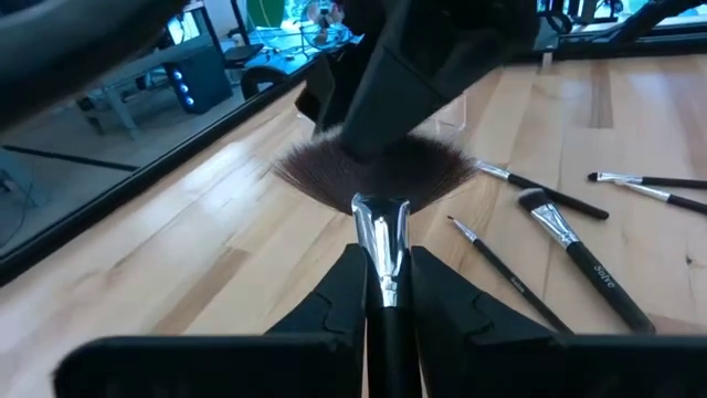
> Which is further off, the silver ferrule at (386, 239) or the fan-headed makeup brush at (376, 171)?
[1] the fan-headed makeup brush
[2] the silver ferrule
1
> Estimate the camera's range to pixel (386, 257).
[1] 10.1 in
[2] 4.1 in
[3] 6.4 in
2
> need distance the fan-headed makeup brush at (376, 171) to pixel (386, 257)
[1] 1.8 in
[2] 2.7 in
1
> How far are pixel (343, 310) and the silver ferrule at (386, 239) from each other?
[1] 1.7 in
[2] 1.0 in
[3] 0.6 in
1
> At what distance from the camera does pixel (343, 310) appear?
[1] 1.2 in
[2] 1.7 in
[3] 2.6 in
3
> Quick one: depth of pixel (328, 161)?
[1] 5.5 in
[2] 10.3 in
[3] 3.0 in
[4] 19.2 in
1
